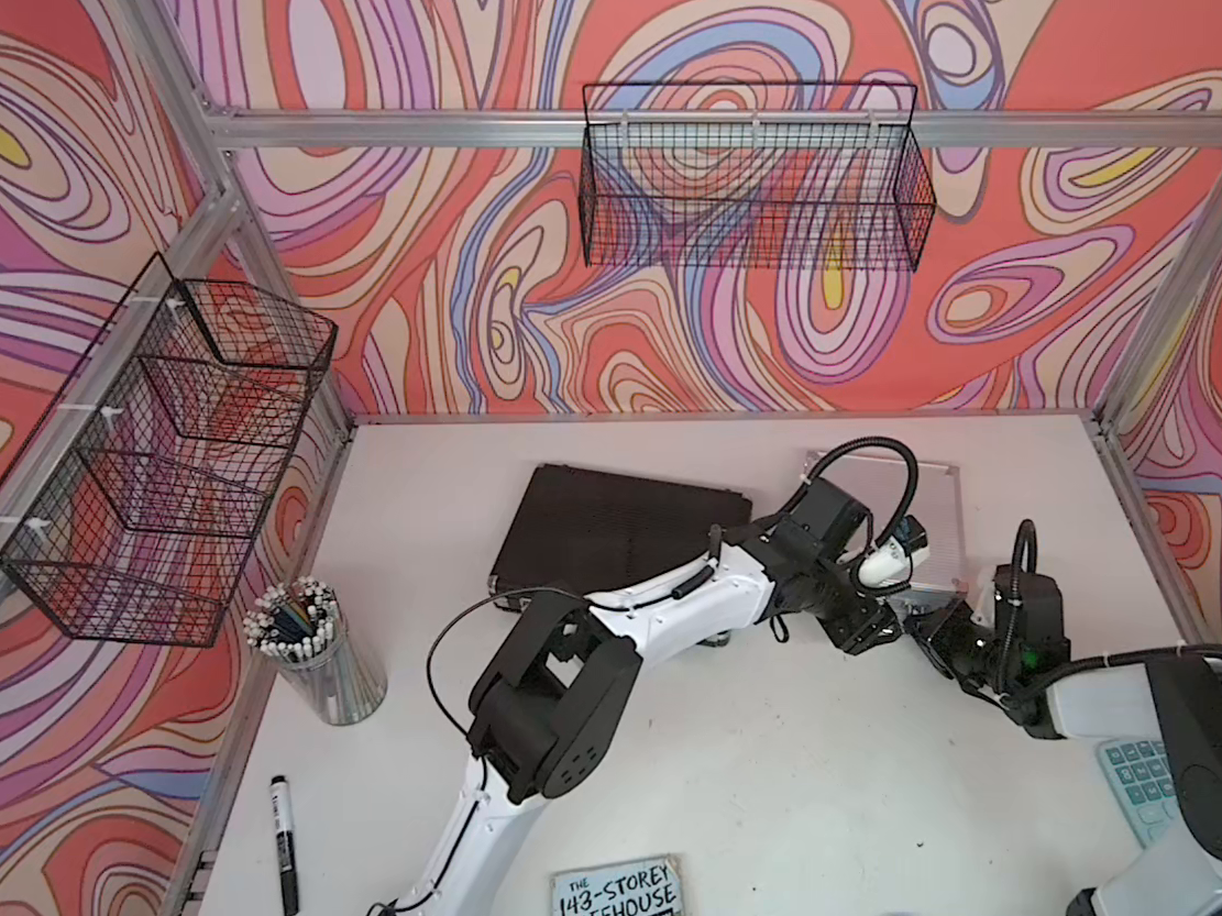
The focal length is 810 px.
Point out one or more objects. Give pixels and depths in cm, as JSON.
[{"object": "silver pencil cup", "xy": [310, 641], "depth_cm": 79.0}]
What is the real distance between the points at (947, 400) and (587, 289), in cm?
57.4
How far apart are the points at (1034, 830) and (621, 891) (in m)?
0.439
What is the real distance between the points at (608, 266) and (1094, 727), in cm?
78.0
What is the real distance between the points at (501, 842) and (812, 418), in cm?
83.8
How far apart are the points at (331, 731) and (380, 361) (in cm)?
53.9
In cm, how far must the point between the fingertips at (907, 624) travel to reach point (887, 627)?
16.6
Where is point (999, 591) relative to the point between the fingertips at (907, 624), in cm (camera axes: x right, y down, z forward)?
3.9, -6.3, -18.9
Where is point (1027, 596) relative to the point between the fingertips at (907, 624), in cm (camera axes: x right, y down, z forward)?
5.4, -6.1, -22.0
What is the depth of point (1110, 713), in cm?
63.3
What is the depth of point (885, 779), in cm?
88.1
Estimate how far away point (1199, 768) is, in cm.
50.2
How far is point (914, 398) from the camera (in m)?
1.250
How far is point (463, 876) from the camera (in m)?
0.598
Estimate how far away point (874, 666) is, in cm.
96.1
